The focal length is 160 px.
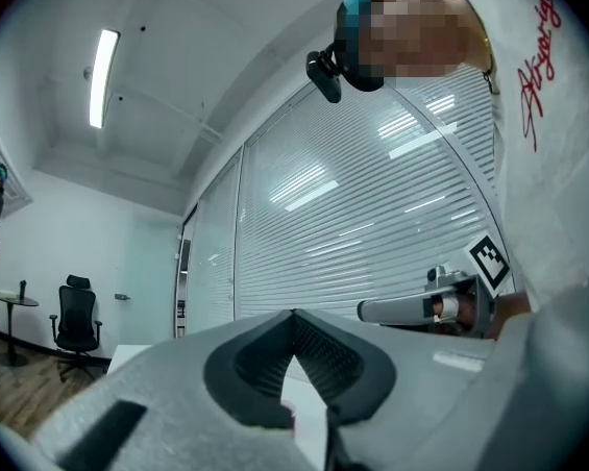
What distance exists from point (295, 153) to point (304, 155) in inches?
3.26

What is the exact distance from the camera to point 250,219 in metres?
0.913

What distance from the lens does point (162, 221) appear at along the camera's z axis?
86.51 inches

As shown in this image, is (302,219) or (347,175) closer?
(347,175)

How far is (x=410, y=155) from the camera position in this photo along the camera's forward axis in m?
0.418

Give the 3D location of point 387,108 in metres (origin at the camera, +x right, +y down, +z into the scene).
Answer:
(0.391, -0.529, 0.494)

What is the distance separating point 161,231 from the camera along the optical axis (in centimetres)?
214.0

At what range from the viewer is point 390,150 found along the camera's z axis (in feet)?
1.534

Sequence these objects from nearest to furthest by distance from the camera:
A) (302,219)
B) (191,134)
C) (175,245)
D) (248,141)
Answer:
(302,219) < (248,141) < (191,134) < (175,245)

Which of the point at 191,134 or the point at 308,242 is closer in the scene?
the point at 308,242

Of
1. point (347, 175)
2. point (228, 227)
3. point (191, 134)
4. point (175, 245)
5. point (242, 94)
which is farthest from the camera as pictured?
point (175, 245)

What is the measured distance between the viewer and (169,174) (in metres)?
2.508

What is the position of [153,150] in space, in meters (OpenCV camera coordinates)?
(-2.543, -1.549, 2.041)

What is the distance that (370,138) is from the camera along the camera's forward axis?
0.526 meters

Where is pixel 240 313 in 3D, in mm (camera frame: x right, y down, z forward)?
(-291, 421, 769)

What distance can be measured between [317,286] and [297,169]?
0.562m

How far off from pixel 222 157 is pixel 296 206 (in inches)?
60.03

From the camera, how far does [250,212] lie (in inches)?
36.96

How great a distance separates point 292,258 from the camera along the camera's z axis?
64.4 cm

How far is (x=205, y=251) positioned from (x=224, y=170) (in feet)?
2.849

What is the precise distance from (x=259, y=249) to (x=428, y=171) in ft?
2.546

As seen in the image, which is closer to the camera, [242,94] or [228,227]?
[228,227]

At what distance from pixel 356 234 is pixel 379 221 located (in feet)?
0.286
